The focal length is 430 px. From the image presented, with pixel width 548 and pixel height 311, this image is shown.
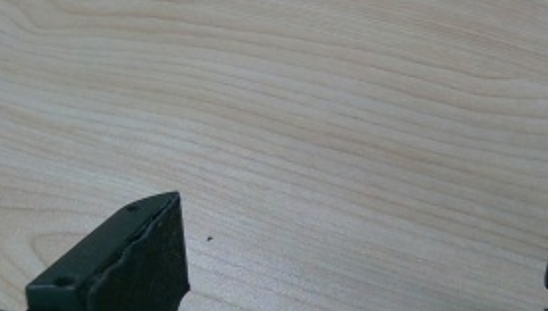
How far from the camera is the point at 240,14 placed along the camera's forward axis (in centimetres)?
21.3

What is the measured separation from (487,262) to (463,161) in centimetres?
3.8

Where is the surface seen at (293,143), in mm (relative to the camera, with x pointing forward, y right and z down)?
(163, 8, -4)

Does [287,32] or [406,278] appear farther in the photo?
[287,32]

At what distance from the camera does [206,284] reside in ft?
0.447

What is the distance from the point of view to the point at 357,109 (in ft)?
0.547

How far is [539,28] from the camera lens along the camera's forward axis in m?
0.177

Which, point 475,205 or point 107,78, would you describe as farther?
point 107,78

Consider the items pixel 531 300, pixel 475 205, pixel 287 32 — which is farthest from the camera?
pixel 287 32

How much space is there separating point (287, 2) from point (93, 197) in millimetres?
124

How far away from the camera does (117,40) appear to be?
0.708ft

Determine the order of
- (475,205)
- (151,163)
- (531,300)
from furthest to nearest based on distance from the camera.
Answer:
(151,163)
(475,205)
(531,300)

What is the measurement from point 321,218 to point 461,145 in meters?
0.058

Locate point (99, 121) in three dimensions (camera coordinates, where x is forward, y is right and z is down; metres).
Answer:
(0.186, -0.070, -0.013)

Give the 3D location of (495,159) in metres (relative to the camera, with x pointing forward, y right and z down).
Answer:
(0.143, 0.078, 0.001)

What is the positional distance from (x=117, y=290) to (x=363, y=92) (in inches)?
5.04

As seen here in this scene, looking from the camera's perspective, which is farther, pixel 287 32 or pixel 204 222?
pixel 287 32

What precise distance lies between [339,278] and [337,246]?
11 millimetres

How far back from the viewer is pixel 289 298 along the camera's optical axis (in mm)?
128

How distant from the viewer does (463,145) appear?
149 mm

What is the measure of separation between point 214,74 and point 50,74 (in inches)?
3.01

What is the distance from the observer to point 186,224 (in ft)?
0.493

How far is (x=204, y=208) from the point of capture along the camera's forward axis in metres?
0.153
